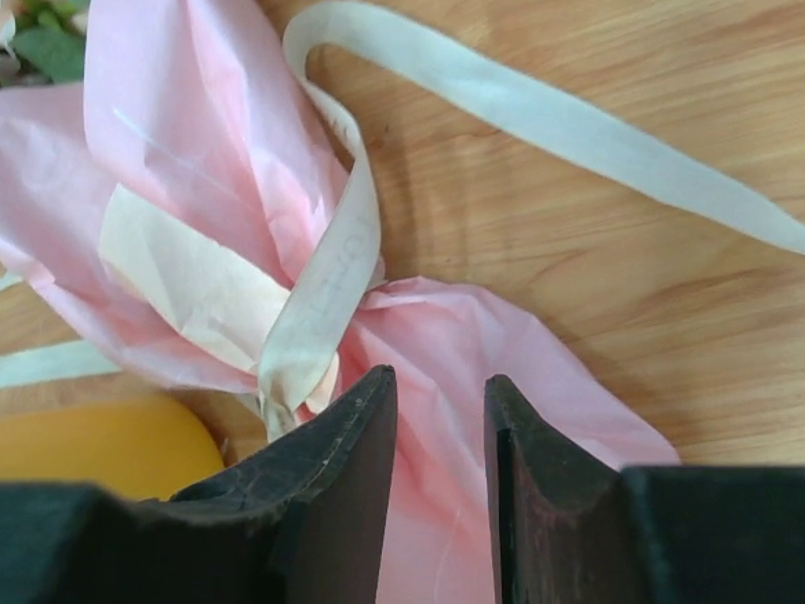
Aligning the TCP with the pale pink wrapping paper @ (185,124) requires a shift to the left.
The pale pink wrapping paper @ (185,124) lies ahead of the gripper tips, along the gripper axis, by 0.138m.
